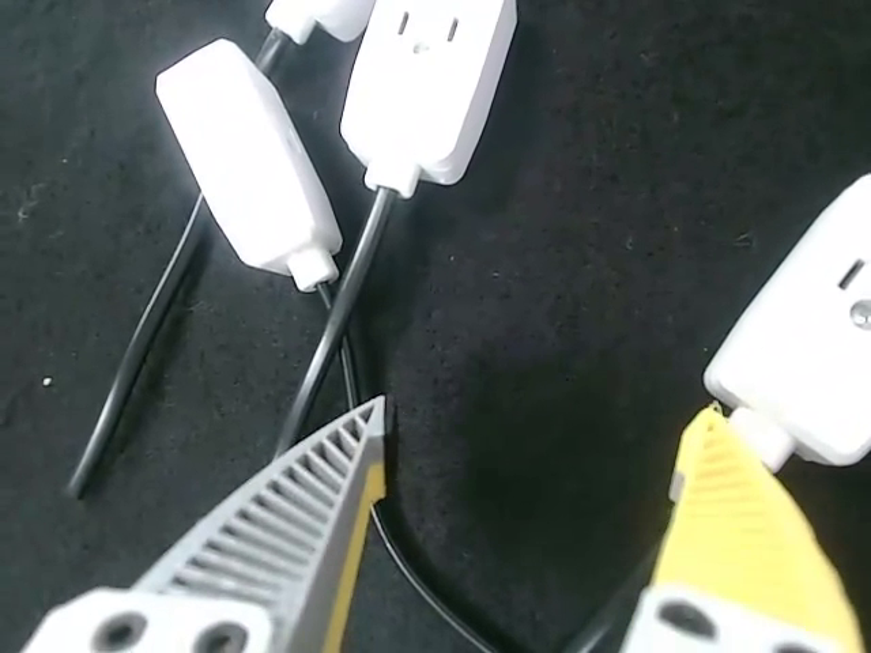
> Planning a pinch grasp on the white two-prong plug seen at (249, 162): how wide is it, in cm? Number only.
2.7
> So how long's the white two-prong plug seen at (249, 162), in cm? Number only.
5.9
